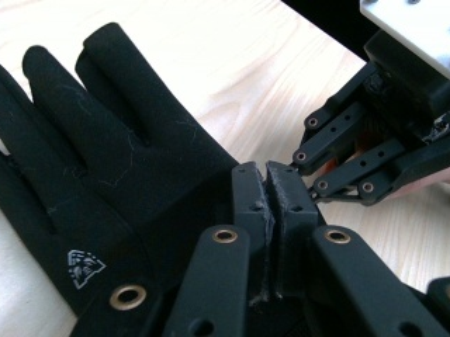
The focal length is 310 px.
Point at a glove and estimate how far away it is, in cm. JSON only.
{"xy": [107, 186], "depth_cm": 16.5}
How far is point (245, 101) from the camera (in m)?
0.257
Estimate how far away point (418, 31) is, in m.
0.117
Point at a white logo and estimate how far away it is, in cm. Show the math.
Location: (85, 263)
Opposite edges: (69, 251), (90, 276)
Size in pixels = √((90 − 69)² + (276 − 251)²) = 33 px
Actual size ≈ 1.4 cm
Distance = focal length × actual size / size in pixels = 310 × 1.4 / 33 = 13.2 cm
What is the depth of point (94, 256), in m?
0.133
